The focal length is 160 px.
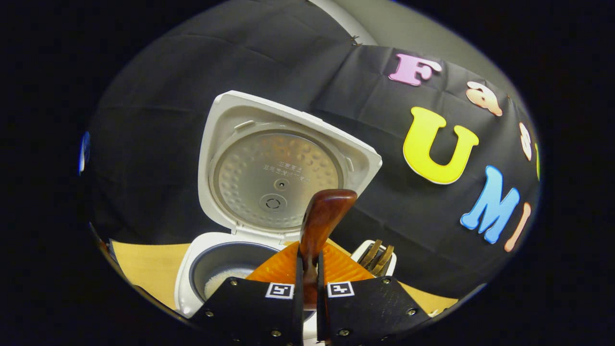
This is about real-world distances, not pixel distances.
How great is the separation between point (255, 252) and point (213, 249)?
0.12 metres

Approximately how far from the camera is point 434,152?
0.45 m

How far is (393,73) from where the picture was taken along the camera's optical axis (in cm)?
55.3

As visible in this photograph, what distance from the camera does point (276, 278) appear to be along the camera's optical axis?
7.7 centimetres

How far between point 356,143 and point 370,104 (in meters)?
0.65

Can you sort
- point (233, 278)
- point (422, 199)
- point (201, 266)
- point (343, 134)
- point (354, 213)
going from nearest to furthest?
point (233, 278), point (343, 134), point (201, 266), point (422, 199), point (354, 213)

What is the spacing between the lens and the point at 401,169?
578mm

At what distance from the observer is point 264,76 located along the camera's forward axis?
0.65 m

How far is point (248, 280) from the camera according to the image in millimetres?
63

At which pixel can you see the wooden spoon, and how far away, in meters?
(320,225), 0.093 meters

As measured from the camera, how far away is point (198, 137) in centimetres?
65.6

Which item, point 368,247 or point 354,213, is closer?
point 368,247

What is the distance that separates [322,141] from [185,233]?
1.04 meters

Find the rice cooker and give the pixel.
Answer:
(192, 269)

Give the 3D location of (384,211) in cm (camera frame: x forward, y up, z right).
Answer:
(61.6, -18.1, 34.3)

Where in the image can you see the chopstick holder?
(379,259)

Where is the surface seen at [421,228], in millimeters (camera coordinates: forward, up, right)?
(500, -265, 497)

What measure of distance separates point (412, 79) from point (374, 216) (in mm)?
816

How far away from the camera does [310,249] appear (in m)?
0.10

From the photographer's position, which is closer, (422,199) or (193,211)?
(422,199)
